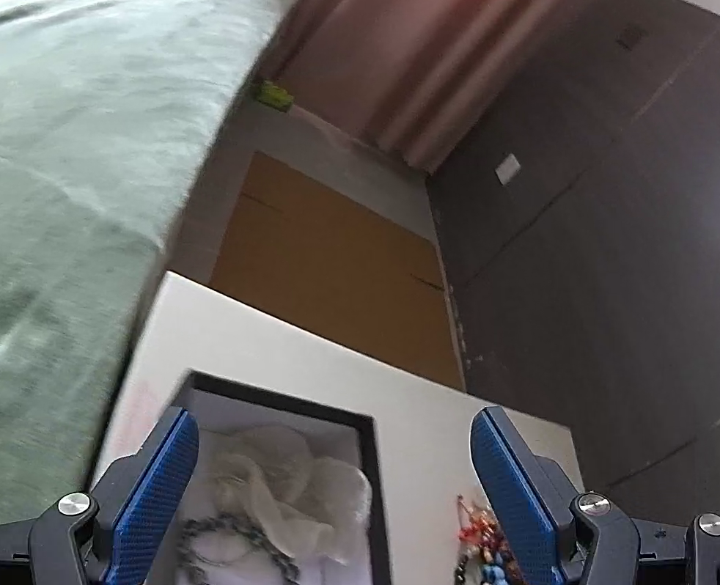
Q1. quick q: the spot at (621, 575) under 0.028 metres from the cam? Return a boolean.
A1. False

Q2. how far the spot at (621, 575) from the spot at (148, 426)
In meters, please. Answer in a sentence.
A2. That's roughly 0.22 metres.

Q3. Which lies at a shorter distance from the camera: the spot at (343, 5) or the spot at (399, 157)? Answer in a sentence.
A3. The spot at (343, 5) is nearer.

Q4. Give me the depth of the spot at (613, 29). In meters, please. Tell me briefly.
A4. 1.06 metres, roughly.

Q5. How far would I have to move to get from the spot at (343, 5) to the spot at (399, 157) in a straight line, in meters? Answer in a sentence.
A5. I'd say 0.64 metres.

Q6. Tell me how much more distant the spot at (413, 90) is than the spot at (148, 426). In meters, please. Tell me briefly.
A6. About 1.25 metres.

